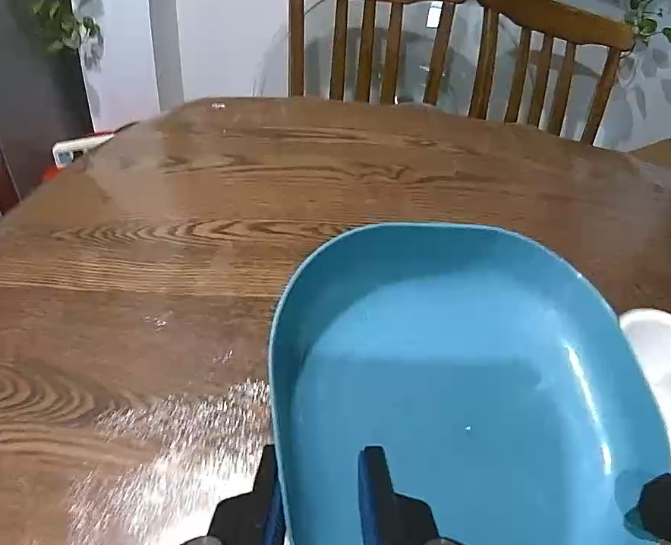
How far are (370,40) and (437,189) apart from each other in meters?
0.82

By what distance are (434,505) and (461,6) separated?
1264 millimetres

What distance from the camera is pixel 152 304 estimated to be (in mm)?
286

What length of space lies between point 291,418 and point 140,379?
6.14 inches

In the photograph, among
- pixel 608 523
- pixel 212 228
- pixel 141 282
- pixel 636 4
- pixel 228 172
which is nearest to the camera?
pixel 608 523

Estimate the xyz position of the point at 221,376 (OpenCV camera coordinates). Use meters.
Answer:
(-0.064, 0.057, 0.249)

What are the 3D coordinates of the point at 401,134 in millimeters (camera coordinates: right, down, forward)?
(71, -150, 486)

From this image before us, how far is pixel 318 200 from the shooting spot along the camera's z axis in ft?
1.25

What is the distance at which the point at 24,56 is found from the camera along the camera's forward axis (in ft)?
2.87

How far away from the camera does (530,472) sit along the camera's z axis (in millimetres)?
129

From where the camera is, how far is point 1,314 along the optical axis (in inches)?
10.68

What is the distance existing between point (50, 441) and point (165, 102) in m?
1.24

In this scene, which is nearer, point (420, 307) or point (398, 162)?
point (420, 307)

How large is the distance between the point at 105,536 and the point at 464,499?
16.8 cm

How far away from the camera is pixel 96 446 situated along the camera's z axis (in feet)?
0.69

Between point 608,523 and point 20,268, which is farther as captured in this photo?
point 20,268

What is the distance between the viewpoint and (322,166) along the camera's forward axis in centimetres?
42.0

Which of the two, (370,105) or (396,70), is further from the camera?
(396,70)

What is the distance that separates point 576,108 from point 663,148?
430mm

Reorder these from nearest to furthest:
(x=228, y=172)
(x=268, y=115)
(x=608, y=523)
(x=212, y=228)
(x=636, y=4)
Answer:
(x=608, y=523) → (x=212, y=228) → (x=228, y=172) → (x=268, y=115) → (x=636, y=4)

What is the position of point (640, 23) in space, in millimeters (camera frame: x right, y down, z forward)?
(864, -763, 995)

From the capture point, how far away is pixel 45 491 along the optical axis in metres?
0.19

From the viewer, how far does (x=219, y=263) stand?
12.50 inches
